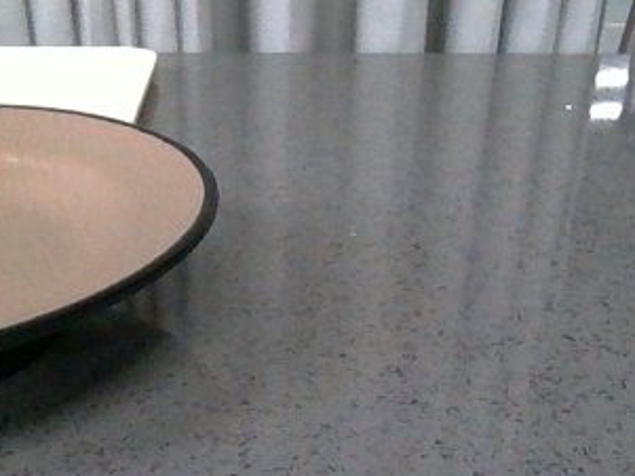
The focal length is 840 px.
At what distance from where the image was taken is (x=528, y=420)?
0.25 metres

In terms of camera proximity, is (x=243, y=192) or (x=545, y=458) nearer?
(x=545, y=458)

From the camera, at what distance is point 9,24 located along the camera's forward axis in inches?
27.94

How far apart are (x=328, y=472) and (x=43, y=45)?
0.60 m

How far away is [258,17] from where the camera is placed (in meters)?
0.75

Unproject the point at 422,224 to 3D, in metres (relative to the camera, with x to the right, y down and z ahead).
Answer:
(0.049, -0.005, 0.401)

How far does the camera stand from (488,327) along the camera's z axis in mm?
310

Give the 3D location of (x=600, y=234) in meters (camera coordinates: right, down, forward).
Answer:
(0.128, 0.000, 0.395)

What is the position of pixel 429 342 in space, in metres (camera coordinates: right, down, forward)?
(0.039, 0.037, 0.298)

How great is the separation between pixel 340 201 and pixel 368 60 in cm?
33.0

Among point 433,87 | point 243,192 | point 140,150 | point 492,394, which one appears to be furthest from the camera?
point 433,87

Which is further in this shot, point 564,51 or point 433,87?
point 564,51

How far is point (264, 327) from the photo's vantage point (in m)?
0.30

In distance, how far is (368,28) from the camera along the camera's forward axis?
75.5 centimetres

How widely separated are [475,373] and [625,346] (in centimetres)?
5.9

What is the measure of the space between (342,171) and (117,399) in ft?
0.79

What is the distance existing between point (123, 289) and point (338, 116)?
353mm

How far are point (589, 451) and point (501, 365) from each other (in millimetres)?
50

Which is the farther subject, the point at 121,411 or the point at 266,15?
the point at 266,15

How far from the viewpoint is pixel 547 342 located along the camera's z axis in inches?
11.84

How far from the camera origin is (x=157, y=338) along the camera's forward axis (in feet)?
0.96

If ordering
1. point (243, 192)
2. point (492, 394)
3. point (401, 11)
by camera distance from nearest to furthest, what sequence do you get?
1. point (492, 394)
2. point (243, 192)
3. point (401, 11)

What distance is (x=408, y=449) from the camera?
0.779ft
